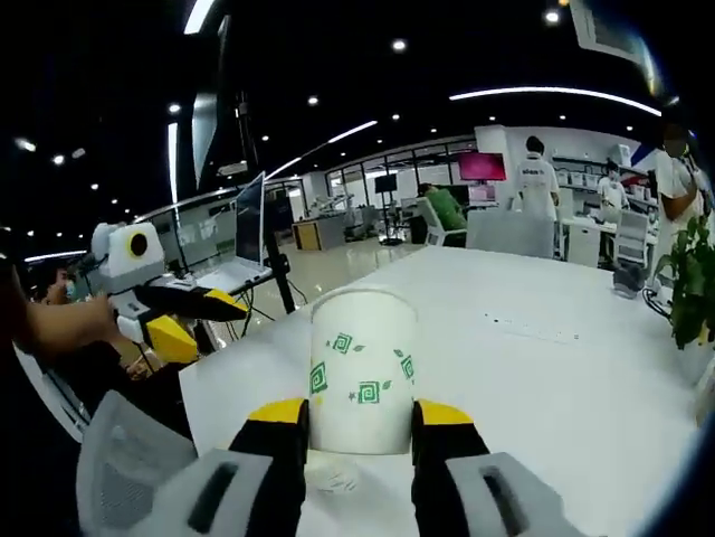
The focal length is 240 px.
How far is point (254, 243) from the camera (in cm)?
55.8
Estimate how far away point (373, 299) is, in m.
0.121
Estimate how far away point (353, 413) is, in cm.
8.9
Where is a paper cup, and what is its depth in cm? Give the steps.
Position in the image: (363, 324)
Edges: (311, 368), (414, 372)
Size in pixels = √((414 - 311)² + (372 - 368)²) = 103 px
Physical size ≈ 5.1 cm
Depth = focal length · physical size / size in pixels = 240 · 5.1 / 103 = 11.9 cm
